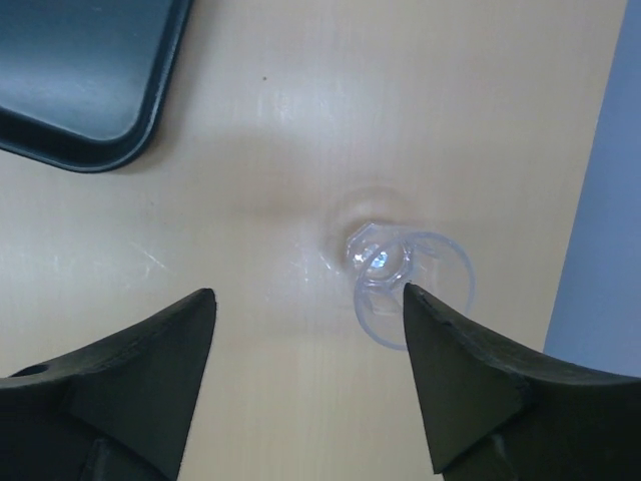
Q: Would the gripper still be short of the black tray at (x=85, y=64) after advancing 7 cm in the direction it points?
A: Yes.
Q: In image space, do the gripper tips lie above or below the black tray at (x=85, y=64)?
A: Below.
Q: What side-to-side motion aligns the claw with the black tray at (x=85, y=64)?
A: 0.123 m to the left.
